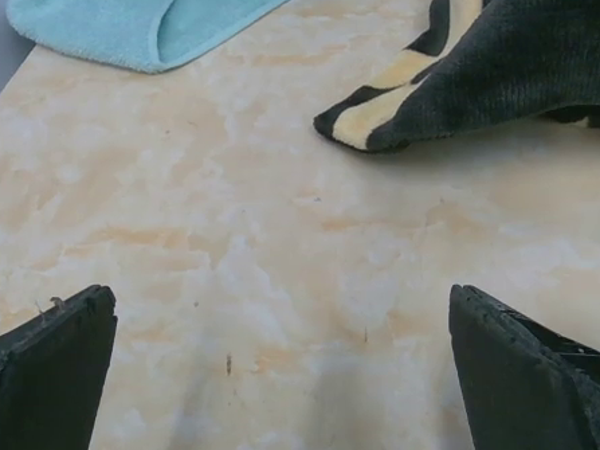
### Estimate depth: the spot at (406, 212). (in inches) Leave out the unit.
10.7

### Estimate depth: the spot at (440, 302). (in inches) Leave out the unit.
9.4

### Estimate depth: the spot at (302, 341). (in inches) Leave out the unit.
9.3

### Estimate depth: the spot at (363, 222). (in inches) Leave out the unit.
10.7

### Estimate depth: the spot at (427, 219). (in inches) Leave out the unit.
10.5

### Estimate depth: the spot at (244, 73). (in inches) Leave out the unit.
13.9

